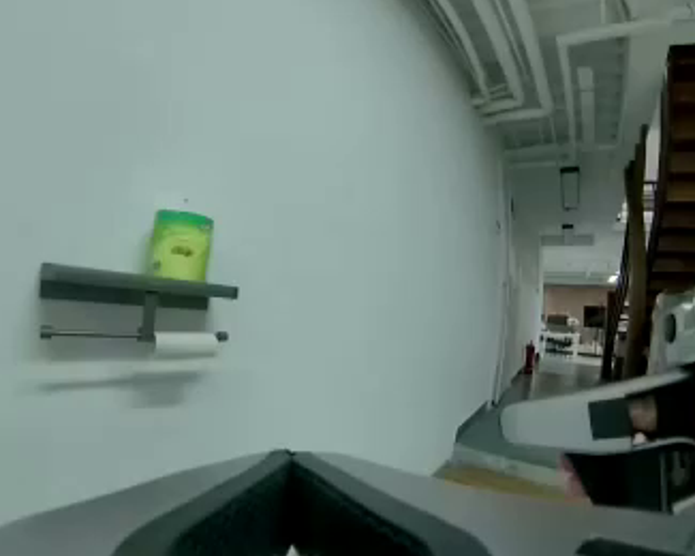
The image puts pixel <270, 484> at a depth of 8.6 centimeters.
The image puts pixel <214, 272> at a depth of 55.6 centimeters.
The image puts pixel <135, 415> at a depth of 42.4 centimeters.
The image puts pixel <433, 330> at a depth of 135.0 centimeters.
